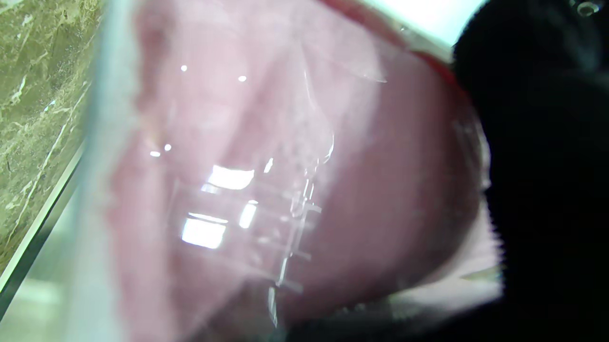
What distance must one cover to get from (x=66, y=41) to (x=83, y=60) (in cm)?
5.0

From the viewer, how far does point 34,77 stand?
10.94 inches

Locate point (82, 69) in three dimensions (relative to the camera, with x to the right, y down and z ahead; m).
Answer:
(-0.295, -0.139, 0.355)

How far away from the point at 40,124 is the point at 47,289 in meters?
0.313

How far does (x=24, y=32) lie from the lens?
24.1cm

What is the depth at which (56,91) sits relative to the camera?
1.067ft

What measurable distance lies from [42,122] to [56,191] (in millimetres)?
170

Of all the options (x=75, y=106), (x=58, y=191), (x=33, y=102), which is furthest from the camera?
(x=58, y=191)

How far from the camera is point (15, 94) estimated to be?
26.3cm

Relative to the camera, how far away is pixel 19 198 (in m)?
0.339

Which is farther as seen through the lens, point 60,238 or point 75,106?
point 60,238

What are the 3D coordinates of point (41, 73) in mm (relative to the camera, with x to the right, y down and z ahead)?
(-284, -107, 285)

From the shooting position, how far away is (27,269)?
43.4cm

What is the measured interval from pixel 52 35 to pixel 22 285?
1.391 feet

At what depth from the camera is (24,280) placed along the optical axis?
43.2 centimetres

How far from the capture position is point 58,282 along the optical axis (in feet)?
1.488

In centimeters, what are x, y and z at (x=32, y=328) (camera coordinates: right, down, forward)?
(-43.7, 26.5, 41.9)

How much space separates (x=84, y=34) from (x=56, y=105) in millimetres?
99

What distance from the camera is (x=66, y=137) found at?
1.285ft

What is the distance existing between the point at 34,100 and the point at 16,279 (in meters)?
0.327

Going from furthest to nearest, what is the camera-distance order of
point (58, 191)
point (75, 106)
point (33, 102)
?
point (58, 191) > point (75, 106) > point (33, 102)

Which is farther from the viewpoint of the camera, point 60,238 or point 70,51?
point 60,238

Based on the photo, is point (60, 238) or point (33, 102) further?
point (60, 238)
